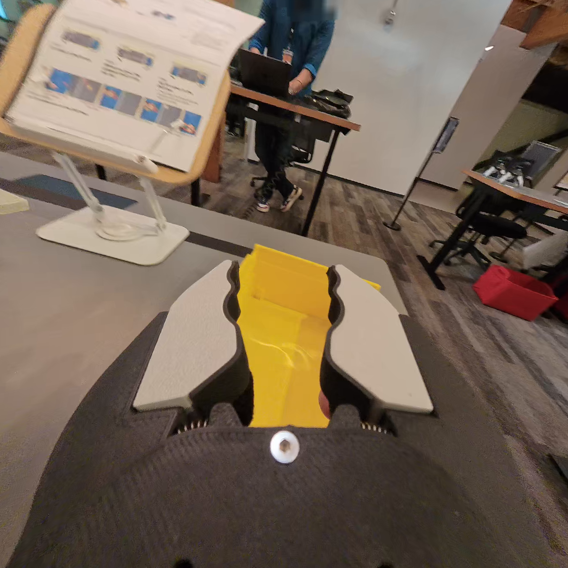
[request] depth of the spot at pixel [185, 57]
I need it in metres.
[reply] 0.4 meters
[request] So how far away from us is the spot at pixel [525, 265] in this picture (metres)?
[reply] 2.6 meters
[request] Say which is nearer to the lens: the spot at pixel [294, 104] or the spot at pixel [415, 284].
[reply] the spot at pixel [294, 104]
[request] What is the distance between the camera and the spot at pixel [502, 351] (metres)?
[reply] 1.6 meters
